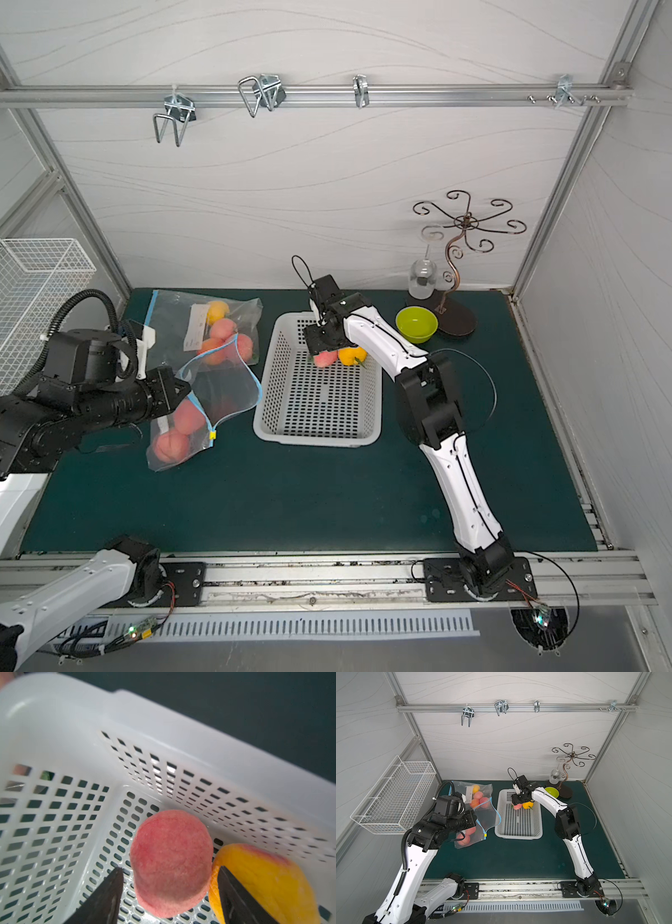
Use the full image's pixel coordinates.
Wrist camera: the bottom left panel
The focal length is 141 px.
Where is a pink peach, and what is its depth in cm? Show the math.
Pixel: (171, 863)
Endpoints: (132, 869), (212, 857)
Size in the image = √((212 − 132)² + (869 − 857)²) = 81 px
Real size ≈ 5.5 cm
Distance from the camera = focal length × real size / size in the image = 141 × 5.5 / 81 = 9.6 cm
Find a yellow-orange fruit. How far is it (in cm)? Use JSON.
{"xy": [267, 879], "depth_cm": 8.9}
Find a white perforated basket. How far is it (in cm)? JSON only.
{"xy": [48, 726], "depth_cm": 8.2}
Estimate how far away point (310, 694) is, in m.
0.16
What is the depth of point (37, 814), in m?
0.10
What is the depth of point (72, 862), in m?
0.15
